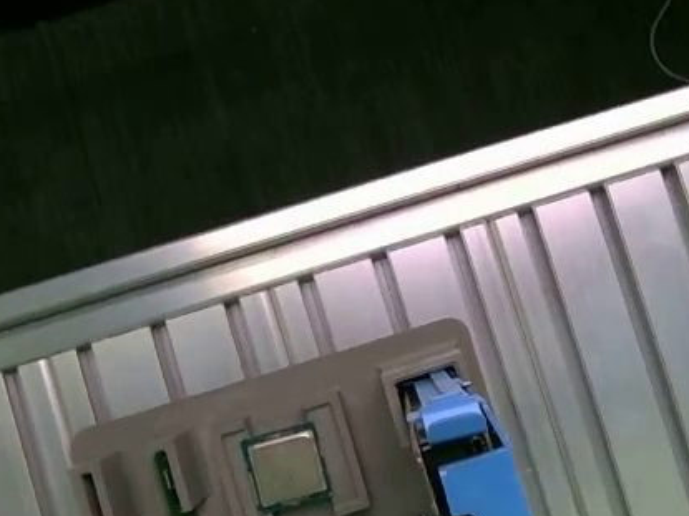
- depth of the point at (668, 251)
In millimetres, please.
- Around 328 millimetres
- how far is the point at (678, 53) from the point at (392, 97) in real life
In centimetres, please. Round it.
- Around 53 centimetres
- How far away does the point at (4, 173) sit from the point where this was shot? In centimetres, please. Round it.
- Around 121 centimetres
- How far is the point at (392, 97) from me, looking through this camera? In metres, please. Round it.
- Around 1.17 metres
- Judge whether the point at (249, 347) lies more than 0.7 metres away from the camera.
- Nope
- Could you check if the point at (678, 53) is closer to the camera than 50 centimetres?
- Nope
